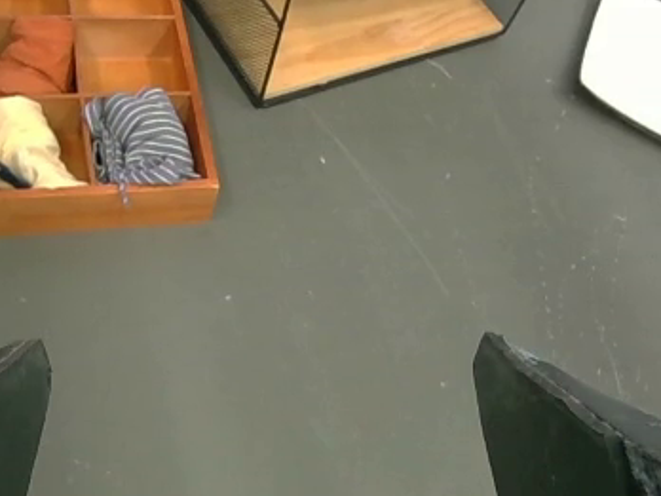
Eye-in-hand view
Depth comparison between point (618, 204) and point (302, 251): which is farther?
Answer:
point (618, 204)
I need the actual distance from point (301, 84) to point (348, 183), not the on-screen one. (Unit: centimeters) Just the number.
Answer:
10.3
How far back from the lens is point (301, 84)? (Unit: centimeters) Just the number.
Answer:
65.9
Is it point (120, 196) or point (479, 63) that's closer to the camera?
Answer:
point (120, 196)
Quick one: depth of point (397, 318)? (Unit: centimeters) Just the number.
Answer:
57.3
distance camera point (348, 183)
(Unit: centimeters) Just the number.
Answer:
63.0
